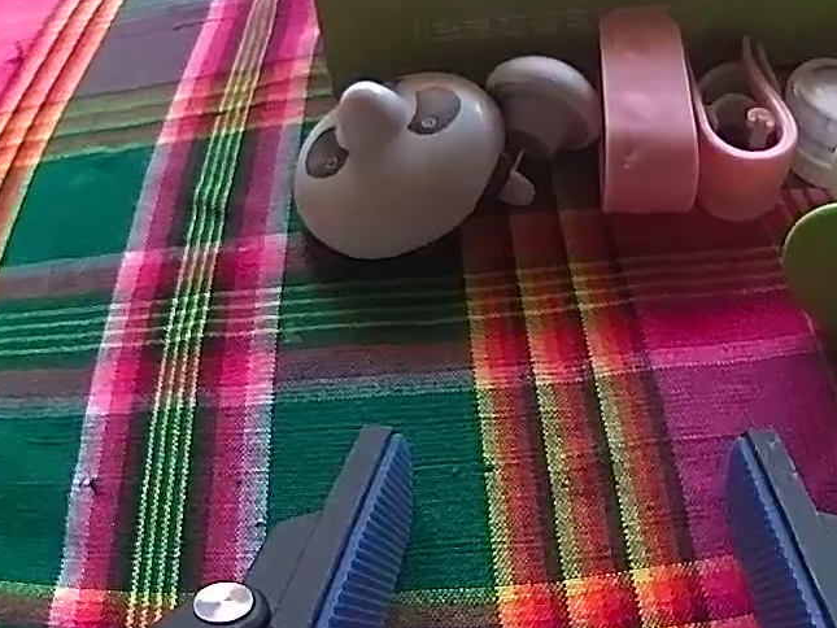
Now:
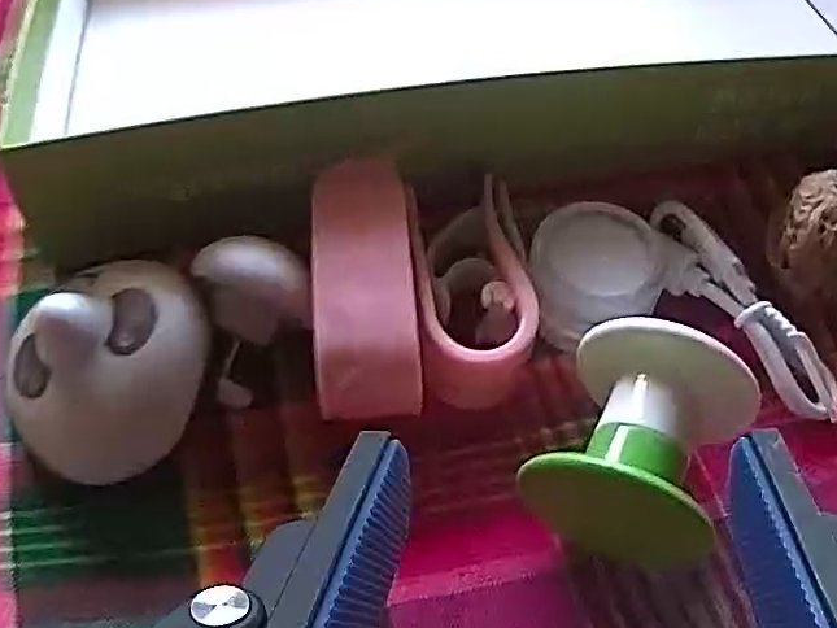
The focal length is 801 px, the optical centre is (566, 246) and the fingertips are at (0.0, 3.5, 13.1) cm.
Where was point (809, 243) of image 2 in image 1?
out of view
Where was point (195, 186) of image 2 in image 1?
[488, 24]
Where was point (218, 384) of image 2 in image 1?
[508, 176]
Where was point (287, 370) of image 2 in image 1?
[563, 181]
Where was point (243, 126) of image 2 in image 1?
out of view
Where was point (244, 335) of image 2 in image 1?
[534, 135]
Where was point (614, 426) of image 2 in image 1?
out of view
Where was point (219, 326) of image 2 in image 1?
[511, 128]
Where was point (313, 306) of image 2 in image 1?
[603, 104]
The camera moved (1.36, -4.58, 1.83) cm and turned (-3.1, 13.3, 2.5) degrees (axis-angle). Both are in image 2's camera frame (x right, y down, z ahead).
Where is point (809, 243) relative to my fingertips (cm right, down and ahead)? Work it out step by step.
In image 1: out of view, so can't triangulate
Depth by eye ≈ 16.2 cm
Right of the camera ≈ 5.1 cm
Down from the camera ≈ -0.1 cm
Offset = (right, down, depth) - fingertips = (5.1, -0.1, 16.2) - (0.0, 3.5, 13.1) = (5.1, -3.6, 3.1) cm
Would closing now pinch that exact spot? no
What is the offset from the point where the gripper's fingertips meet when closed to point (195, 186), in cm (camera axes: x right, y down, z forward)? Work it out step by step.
In image 1: (488, 24)
Lens distortion: large, but it mostly cancels out here
With the camera's turn undone = (488, 24) rotated by (3.1, -13.3, -2.5) degrees = (278, -29)
Disparity in y = -29 - 186 = -215 px
Pixels from centre = -29 - 246 = -275 px
Depth = (focal length · move down - pixels from centre · move ahead) / disparity = (801 · (-4.58) - (-275) · 1.83) / (-215) = (-3668.58 - (-503.25)) / (-215) = -3165.33 / (-215) = 14.7 cm
Right of the camera ≈ -7.4 cm
Down from the camera ≈ -1.2 cm
Offset = (right, down, depth) - fingertips = (-7.4, -1.2, 14.7) - (0.0, 3.5, 13.1) = (-7.4, -4.7, 1.6) cm
Would closing now pinch that exact spot? no
